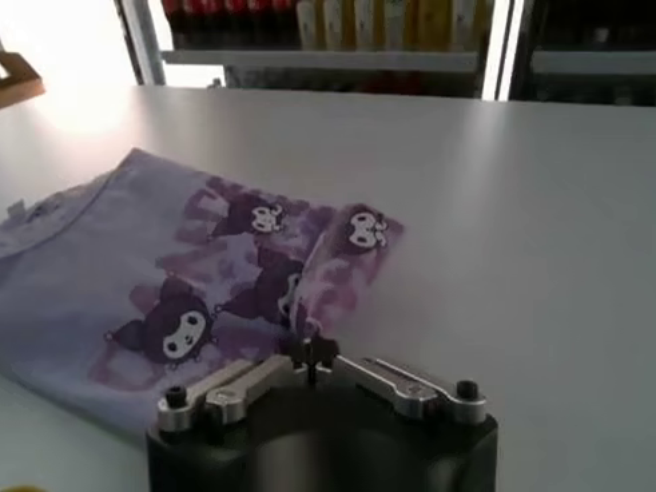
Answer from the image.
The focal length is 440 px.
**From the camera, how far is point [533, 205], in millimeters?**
around 343 mm

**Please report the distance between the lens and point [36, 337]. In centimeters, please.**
around 23 cm

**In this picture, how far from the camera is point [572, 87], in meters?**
around 1.10 m

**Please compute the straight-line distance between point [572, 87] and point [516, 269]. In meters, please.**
around 1.01 m

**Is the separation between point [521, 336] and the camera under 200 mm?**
no

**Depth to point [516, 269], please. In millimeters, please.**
around 287 mm

